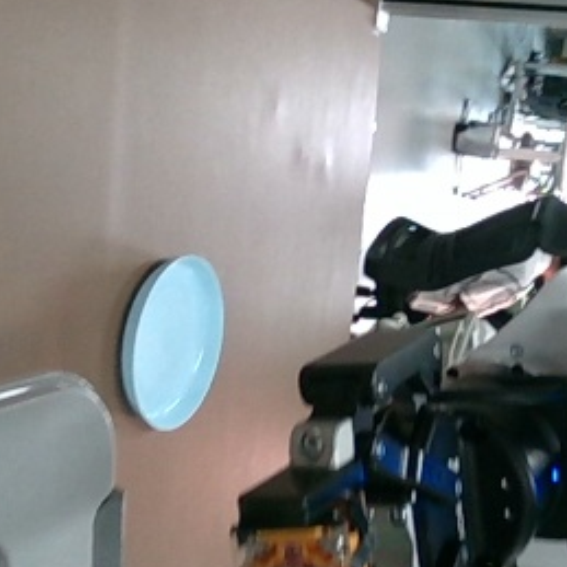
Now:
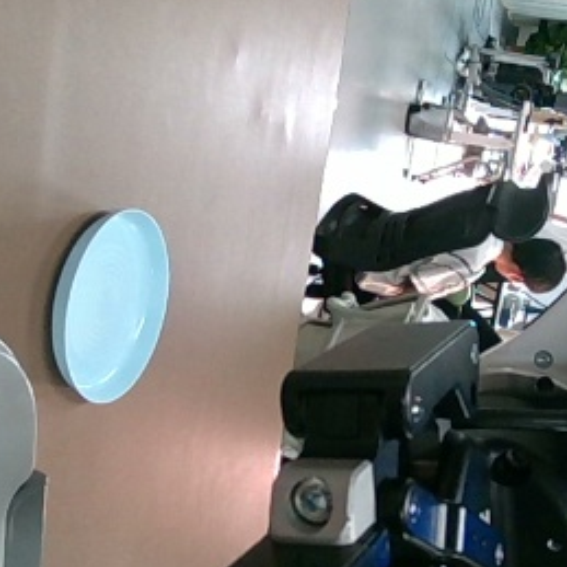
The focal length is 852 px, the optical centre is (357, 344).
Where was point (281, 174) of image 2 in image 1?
[323, 210]
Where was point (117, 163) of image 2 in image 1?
[173, 215]
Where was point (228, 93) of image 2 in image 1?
[271, 142]
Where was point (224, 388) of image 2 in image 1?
[279, 411]
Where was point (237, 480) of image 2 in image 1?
hidden
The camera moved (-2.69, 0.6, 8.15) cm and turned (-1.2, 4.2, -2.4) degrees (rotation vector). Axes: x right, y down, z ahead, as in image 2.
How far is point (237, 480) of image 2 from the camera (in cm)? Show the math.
In image 1: hidden, so can't triangulate
Depth by eye ≈ 129.6 cm
